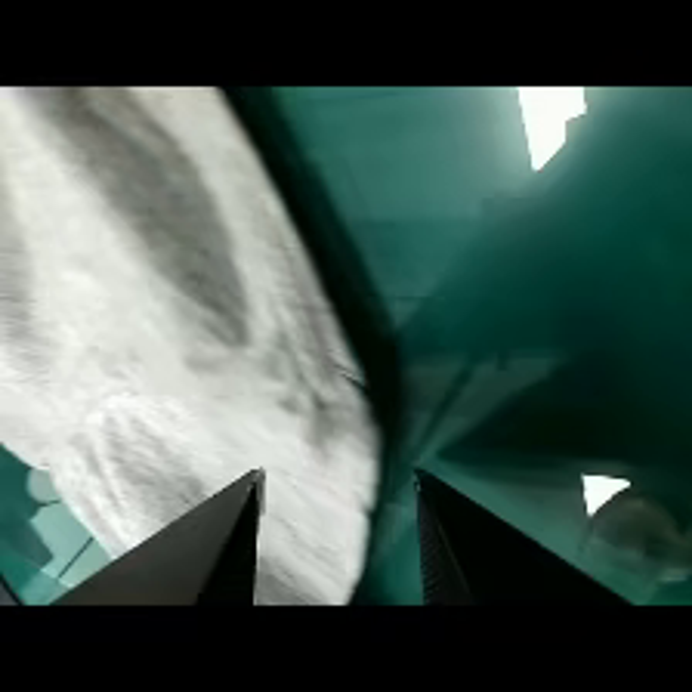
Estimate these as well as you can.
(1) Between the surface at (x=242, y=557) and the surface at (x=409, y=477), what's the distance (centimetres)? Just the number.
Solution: 6.8
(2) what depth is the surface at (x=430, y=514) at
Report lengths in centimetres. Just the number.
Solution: 14.4
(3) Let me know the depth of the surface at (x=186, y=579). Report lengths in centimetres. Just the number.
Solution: 11.4
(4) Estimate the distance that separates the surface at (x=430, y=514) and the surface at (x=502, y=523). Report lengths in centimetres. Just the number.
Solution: 1.7
